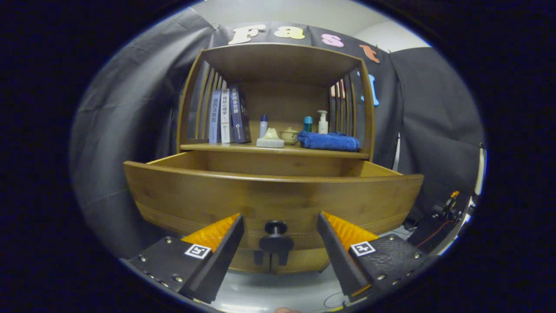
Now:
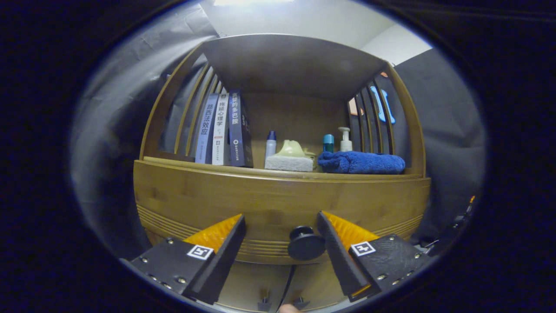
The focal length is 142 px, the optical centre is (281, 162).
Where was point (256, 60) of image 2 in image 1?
[249, 60]
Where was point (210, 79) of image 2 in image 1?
[213, 77]
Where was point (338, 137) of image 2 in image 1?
[317, 118]
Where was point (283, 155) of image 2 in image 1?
[266, 139]
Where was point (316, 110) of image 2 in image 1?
[301, 95]
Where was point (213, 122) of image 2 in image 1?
[220, 112]
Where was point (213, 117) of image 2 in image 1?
[219, 108]
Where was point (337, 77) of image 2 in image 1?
[318, 70]
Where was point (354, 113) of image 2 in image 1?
[334, 97]
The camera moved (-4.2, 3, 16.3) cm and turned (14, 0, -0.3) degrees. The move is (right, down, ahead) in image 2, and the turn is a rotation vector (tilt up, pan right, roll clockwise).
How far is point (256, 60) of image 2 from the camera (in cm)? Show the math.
Match in image 1: (249, 60)
Lens distortion: too large to triangulate
Depth ≈ 32.4 cm
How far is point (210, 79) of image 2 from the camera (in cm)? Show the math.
Match in image 1: (213, 77)
Lens distortion: too large to triangulate
Depth ≈ 33.5 cm
